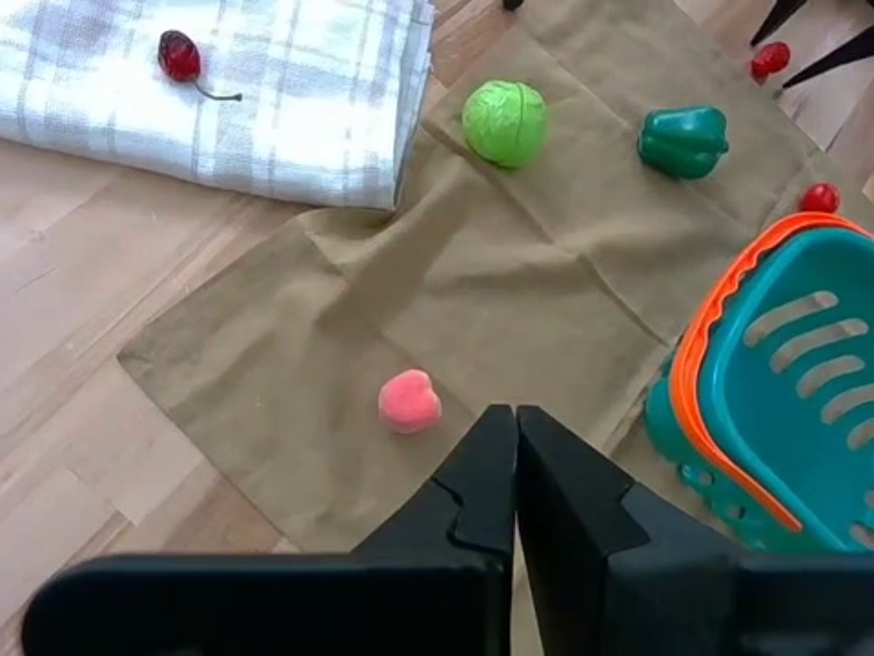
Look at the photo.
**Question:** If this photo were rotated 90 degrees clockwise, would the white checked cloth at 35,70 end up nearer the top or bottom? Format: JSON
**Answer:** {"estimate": "top"}

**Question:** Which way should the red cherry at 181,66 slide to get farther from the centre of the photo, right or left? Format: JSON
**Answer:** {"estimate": "left"}

